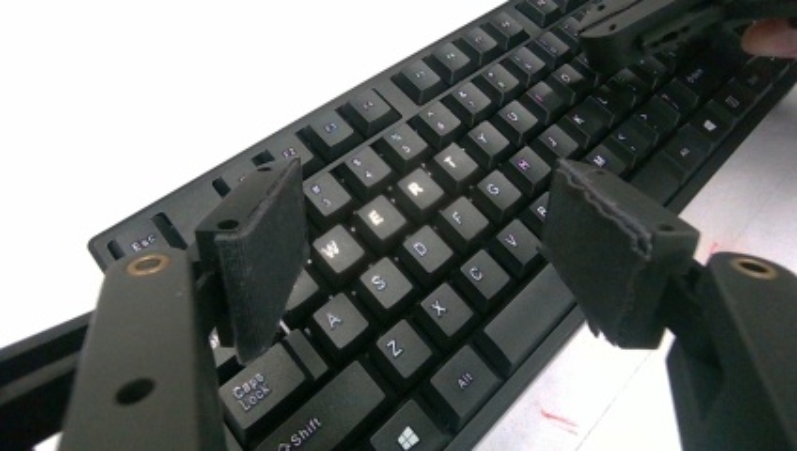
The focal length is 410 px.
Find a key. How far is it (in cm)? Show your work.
Pixel: (534, 311)
Opposite edges: (509, 305), (543, 337)
Span in pixels = √((543 − 509)² + (337 − 305)²) = 47 px
True span ≈ 1.5 cm
Distance from the camera = focal length × true span / span in pixels = 410 × 1.5 / 47 = 13.1 cm
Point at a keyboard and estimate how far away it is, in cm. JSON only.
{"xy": [433, 314], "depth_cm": 13.1}
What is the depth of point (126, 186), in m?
0.16
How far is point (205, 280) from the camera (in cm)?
7.5
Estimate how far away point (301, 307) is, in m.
0.13
